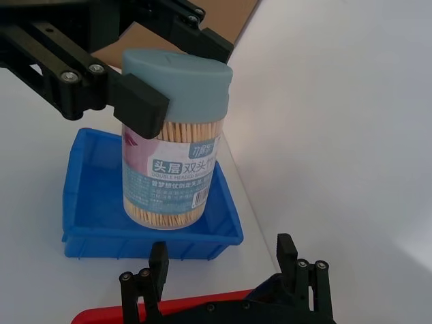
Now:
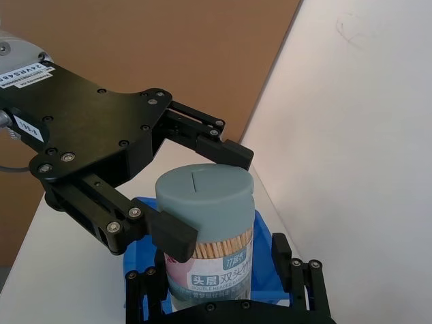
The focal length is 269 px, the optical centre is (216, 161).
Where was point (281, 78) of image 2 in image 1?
[261, 30]
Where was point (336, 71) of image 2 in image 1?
[319, 27]
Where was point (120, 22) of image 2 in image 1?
out of view
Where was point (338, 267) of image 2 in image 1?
[286, 223]
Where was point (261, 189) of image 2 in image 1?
[224, 143]
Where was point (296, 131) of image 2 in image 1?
[267, 87]
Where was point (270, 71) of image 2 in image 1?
[250, 21]
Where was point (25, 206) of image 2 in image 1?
out of view
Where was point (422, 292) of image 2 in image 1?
[358, 247]
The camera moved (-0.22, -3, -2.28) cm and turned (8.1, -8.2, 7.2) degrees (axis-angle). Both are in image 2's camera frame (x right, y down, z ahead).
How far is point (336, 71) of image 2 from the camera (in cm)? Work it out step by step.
Same point in image 1: (319, 27)
Lens distortion: small
With the camera's turn undone = (319, 27) rotated by (-8.1, 8.2, -7.2) degrees = (342, 51)
Disparity in y = 51 - 71 = -20 px
Pixels from centre = 51 - 161 = -110 px
Depth = (focal length × move down - pixels from centre × move ahead) / disparity = (269 × (-3) - (-110) × (-2.28)) / (-20) = (-807 - 250.8) / (-20) = -1057.8 / (-20) = 52.9 cm
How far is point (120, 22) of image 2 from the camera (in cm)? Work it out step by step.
Same point in image 1: out of view, so can't triangulate
Depth ≈ 58.3 cm
